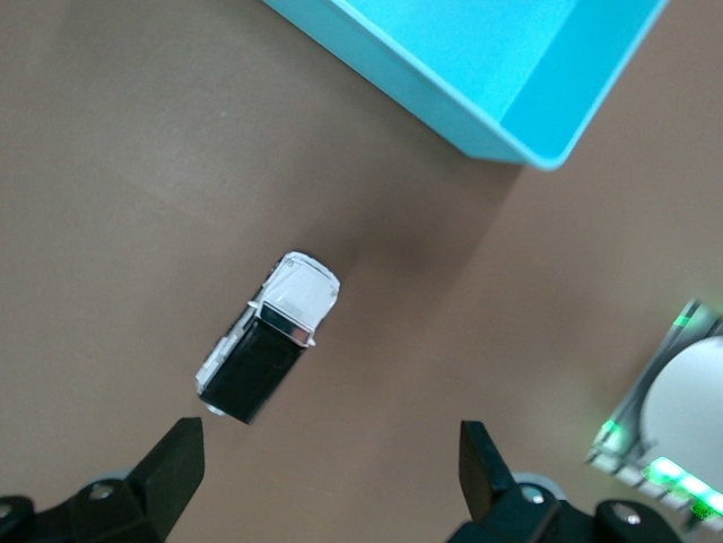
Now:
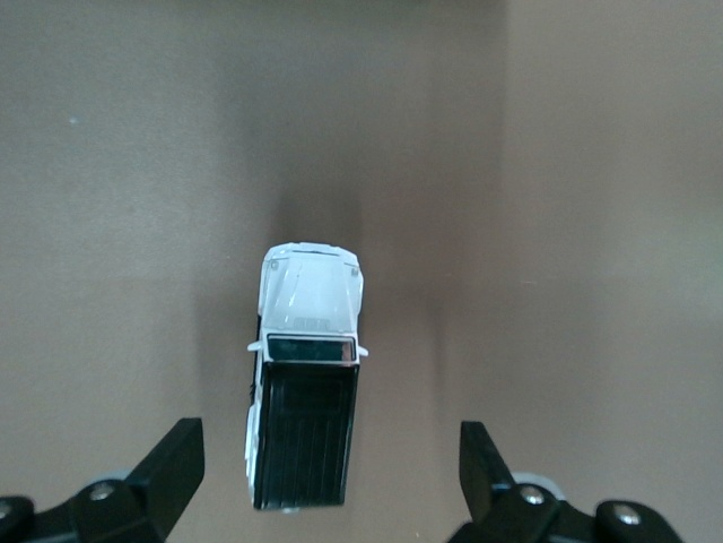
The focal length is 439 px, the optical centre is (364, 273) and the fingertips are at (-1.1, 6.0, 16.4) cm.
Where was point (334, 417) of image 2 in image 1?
[276, 370]
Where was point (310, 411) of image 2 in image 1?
[263, 359]
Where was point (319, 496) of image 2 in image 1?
[238, 411]
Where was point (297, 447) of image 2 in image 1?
[244, 375]
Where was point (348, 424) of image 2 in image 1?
[281, 379]
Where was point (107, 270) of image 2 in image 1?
[188, 208]
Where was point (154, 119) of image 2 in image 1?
[268, 138]
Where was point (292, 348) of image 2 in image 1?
[273, 317]
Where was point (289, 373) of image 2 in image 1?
[265, 331]
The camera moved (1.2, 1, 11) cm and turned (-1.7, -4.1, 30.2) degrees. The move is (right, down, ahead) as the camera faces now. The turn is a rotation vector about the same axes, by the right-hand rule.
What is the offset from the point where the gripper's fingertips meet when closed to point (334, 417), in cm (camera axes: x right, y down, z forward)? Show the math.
Match in image 1: (276, 370)
Lens distortion: small
Corrected for the turn = (276, 370) rotated by (1.7, 4.1, -30.2) degrees = (364, 379)
Shift in y = 379 − 417 = -38 px
Pixels from centre = 379 − 273 = 106 px
Depth = (focal length × move down − pixels from centre × move ahead) / shift = (439 × 1 − 106 × 11) / (-38) = (439 − 1166) / (-38) = -727 / (-38) = 19.1 cm
Right of the camera = (x − centre x) × depth / focal length = (334 − 364) × 19.1 / 439 = -1.3 cm
Down from the camera = (y − centre y) × depth / focal length = (417 − 273) × 19.1 / 439 = 6.3 cm
From the fingertips = (right, down, depth) − fingertips = (-1.3, 6.3, 19.1) − (-1.1, 6.0, 16.4) = (-0.2, 0.3, 2.7) cm
Between the fingers? no
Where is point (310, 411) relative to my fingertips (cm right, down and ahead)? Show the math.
Match in image 1: (263, 359)
Lens distortion: small
Corrected for the turn = (263, 359) rotated by (1.7, 4.1, -30.2) degrees = (347, 376)
Shift in x = 347 − 310 = 37 px
Pixels from centre = 347 − 364 = -17 px
Depth = (focal length × move right − pixels from centre × move ahead) / shift = (439 × 1.2 − (-17) × 11) / 37 = (526.8 − (-187)) / 37 = 713.8 / 37 = 19.3 cm
Right of the camera = (x − centre x) × depth / focal length = (310 − 364) × 19.3 / 439 = -2.4 cm
Down from the camera = (y − centre y) × depth / focal length = (411 − 273) × 19.3 / 439 = 6.1 cm
From the fingertips = (right, down, depth) − fingertips = (-2.4, 6.1, 19.3) − (-1.1, 6.0, 16.4) = (-1.3, 0.1, 2.9) cm
Between the fingers? no
